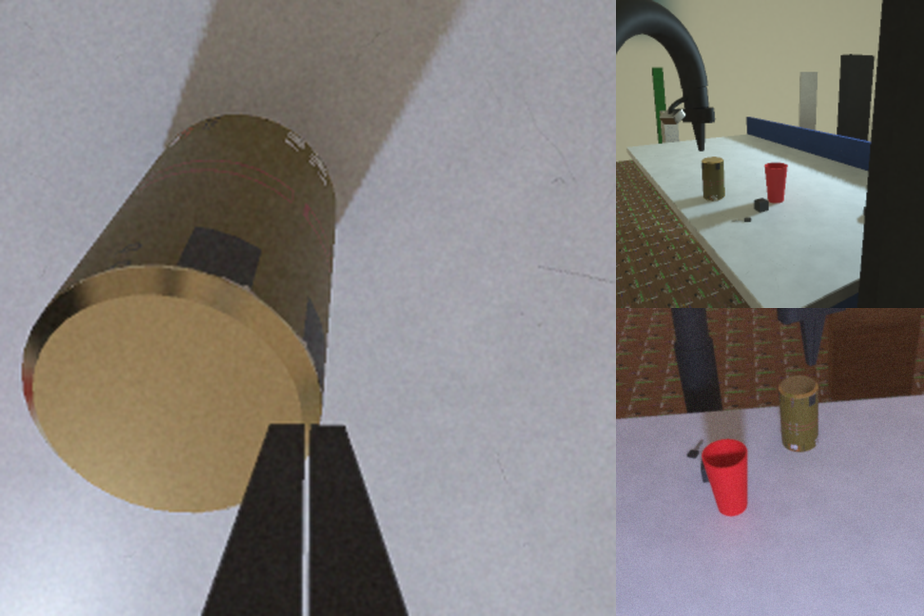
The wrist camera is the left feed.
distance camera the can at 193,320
~14.4 cm
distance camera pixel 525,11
~22.6 cm
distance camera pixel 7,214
~26.9 cm
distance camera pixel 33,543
~35.5 cm
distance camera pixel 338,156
~25.1 cm
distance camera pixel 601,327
~27.7 cm
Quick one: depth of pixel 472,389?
~29.5 cm
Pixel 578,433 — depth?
~30.2 cm
